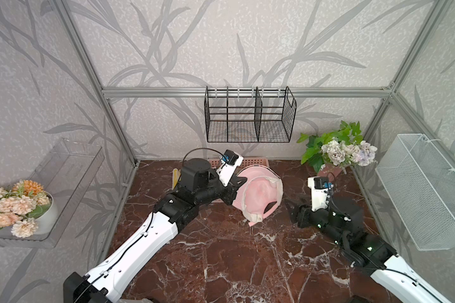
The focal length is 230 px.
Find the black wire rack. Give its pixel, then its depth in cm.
(233, 115), 107.5 cm
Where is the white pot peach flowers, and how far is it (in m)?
(24, 209), 0.515 m
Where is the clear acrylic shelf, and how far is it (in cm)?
(67, 172), 75.3 cm
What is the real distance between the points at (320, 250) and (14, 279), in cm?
96.4
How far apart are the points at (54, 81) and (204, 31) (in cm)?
51.5
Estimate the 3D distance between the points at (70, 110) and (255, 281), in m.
0.89
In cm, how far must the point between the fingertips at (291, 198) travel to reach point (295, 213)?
8.9
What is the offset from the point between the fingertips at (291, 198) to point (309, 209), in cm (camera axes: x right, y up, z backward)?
2.3, -2.2, 10.1
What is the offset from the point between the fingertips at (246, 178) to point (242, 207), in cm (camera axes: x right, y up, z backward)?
-1.0, -9.9, -7.4
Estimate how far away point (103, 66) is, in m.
0.89
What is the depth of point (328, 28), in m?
0.81
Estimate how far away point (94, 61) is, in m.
0.88
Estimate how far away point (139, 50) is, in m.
0.85
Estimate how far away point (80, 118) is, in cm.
86.1
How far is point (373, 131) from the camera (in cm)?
109.9
